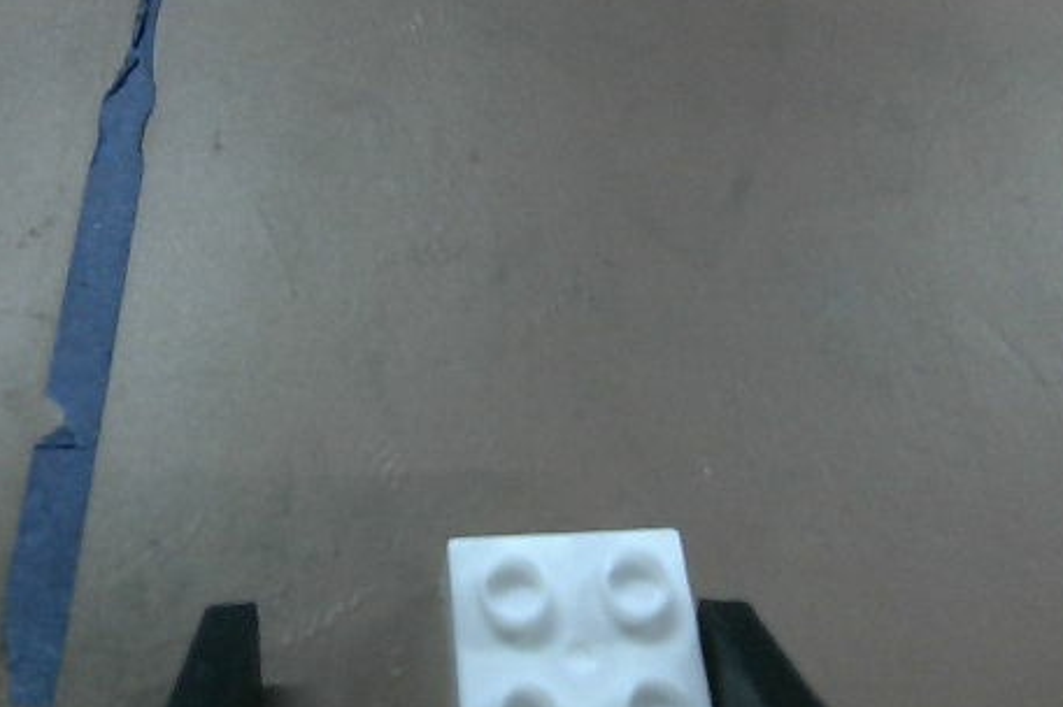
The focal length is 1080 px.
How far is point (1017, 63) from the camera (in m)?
0.217
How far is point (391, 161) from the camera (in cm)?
20.3
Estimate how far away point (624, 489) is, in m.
0.172
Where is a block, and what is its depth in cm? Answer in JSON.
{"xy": [584, 698], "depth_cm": 13.6}
